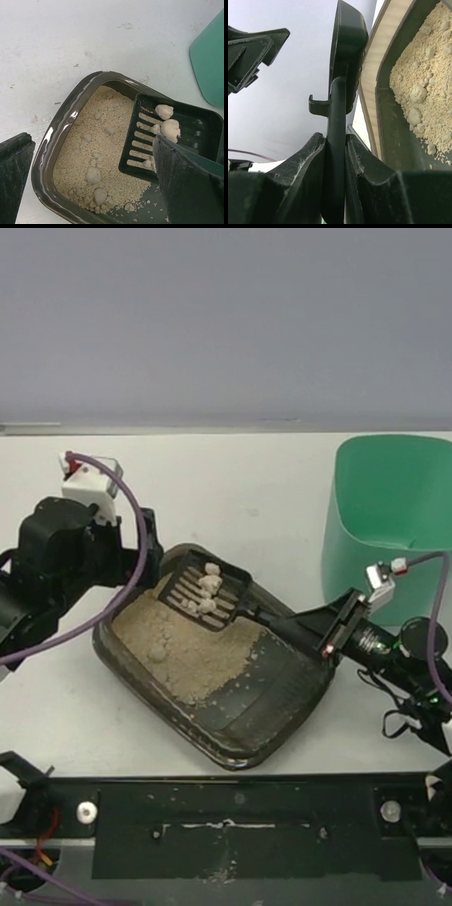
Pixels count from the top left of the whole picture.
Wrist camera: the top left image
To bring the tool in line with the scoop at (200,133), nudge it right.
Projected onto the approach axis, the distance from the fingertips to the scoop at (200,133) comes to 0.06 m.
